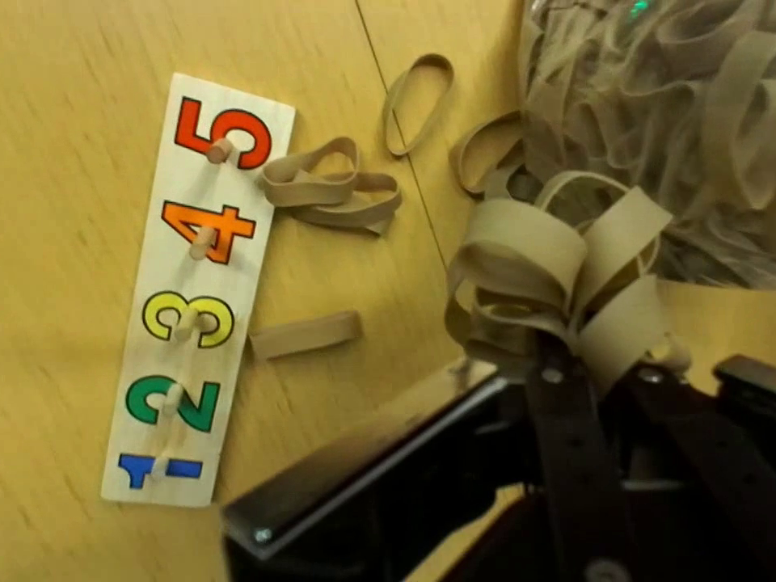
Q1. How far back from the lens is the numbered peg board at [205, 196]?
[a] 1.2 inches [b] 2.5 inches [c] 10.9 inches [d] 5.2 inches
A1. c

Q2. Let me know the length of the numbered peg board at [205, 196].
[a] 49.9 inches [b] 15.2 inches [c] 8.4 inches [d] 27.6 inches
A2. c

